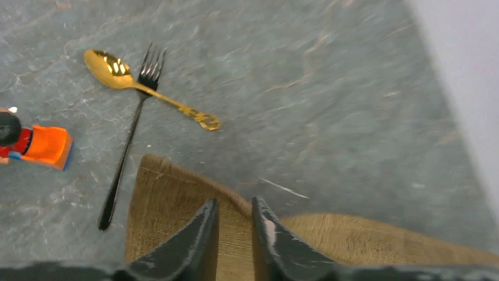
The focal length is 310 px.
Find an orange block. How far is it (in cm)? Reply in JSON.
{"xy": [49, 150], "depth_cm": 27.7}
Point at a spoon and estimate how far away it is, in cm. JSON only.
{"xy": [107, 67], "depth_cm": 32.6}
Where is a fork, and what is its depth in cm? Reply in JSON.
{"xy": [152, 66], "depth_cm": 36.5}
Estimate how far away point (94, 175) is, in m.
0.321
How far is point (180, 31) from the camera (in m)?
0.387
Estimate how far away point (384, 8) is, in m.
0.528
